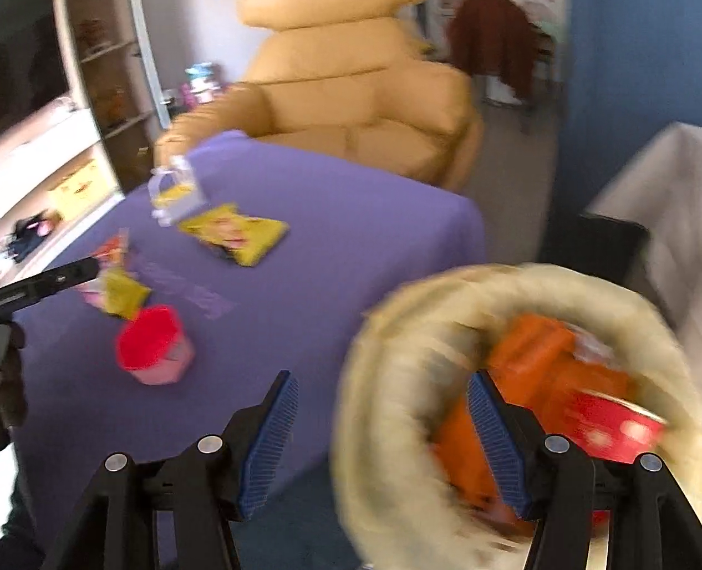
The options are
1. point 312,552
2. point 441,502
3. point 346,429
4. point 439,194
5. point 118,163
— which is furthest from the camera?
point 118,163

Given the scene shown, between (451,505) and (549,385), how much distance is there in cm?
10.5

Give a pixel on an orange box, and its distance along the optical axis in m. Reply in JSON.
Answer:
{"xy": [547, 362], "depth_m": 0.192}

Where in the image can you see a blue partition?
(686, 57)

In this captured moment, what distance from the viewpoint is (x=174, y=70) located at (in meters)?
1.77

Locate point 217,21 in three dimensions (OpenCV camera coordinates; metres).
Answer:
(-1.045, -1.945, 1.852)

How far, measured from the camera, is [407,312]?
24.0cm

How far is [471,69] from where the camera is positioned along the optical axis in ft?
5.41

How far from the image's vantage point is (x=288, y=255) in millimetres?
352

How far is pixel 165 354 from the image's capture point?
24.4 cm

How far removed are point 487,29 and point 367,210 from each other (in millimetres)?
1802

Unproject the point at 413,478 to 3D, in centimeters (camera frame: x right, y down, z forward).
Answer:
(3.0, 9.7, 15.0)

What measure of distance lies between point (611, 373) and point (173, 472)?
25.9cm

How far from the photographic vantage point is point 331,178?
0.46m

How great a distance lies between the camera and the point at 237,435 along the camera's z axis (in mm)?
81

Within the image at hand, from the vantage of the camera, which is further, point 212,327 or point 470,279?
point 212,327

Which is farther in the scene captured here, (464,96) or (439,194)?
(464,96)

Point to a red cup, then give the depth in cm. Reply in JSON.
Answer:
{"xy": [620, 428], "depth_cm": 14.1}

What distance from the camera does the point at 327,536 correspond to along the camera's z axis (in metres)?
0.22

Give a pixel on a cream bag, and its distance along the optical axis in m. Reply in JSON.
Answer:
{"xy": [399, 417], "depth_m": 0.183}

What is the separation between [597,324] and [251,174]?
49.9 centimetres
